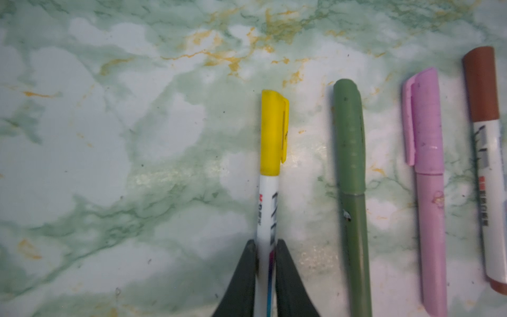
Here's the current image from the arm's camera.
Q1. Longest visible extent of the pink cap at (421, 91) in centimeters? Reply in plain English.
A1. around 5.5 cm

Q2. What's the depth of the yellow cap at (275, 103) in this frame in centimeters? Reply in plain English.
A2. I'd estimate 8.8 cm.

